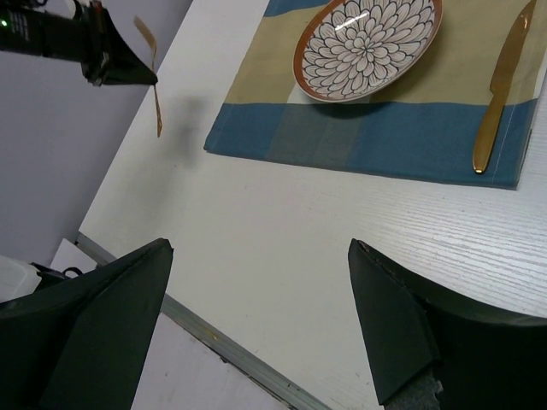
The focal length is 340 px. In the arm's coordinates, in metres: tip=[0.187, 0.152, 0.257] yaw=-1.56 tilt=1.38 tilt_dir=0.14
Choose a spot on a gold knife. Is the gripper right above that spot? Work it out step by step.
Gold knife: at (509, 55)
Where the gripper would land: (403, 316)
Error right in the image: about 0.158 m
Error up in the image: about 0.261 m
Image right, in the arm's axes = (cos(yaw), sin(yaw)) = (cos(-1.56), sin(-1.56)) = (0.011, -1.000)
Image up, in the arm's axes = (-sin(yaw), cos(yaw)) = (1.000, 0.011)
Move = error right * image right + error up * image up = 0.158 * (0.011, -1.000) + 0.261 * (1.000, 0.011) = (0.263, -0.155) m
Goal = tip + move = (0.187, 0.152) + (0.263, -0.155) = (0.450, -0.003) m
Distance to move = sqrt(0.263^2 + (-0.155)^2) = 0.305 m
Lined up (within 0.02 m)? 0.305 >= 0.02, so no
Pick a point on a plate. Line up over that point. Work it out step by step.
Plate: at (360, 44)
Where the gripper would land: (403, 316)
Error right in the image: about 0.004 m
Error up in the image: about 0.374 m
Image right, in the arm's axes = (cos(yaw), sin(yaw)) = (cos(-1.56), sin(-1.56)) = (0.011, -1.000)
Image up, in the arm's axes = (-sin(yaw), cos(yaw)) = (1.000, 0.011)
Move = error right * image right + error up * image up = 0.004 * (0.011, -1.000) + 0.374 * (1.000, 0.011) = (0.374, 0.000) m
Goal = tip + move = (0.187, 0.152) + (0.374, 0.000) = (0.561, 0.152) m
Distance to move = sqrt(0.374^2 + 0.000^2) = 0.374 m
Lined up to begin with (within 0.02 m)? 0.374 >= 0.02, so no
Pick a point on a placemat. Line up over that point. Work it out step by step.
Placemat: at (413, 131)
Where the gripper would land: (403, 316)
Error right in the image: about 0.046 m
Error up in the image: about 0.207 m
Image right, in the arm's axes = (cos(yaw), sin(yaw)) = (cos(-1.56), sin(-1.56)) = (0.011, -1.000)
Image up, in the arm's axes = (-sin(yaw), cos(yaw)) = (1.000, 0.011)
Move = error right * image right + error up * image up = 0.046 * (0.011, -1.000) + 0.207 * (1.000, 0.011) = (0.208, -0.044) m
Goal = tip + move = (0.187, 0.152) + (0.208, -0.044) = (0.395, 0.108) m
Distance to move = sqrt(0.208^2 + (-0.044)^2) = 0.213 m
Lined up to begin with (within 0.02 m)? 0.213 >= 0.02, so no
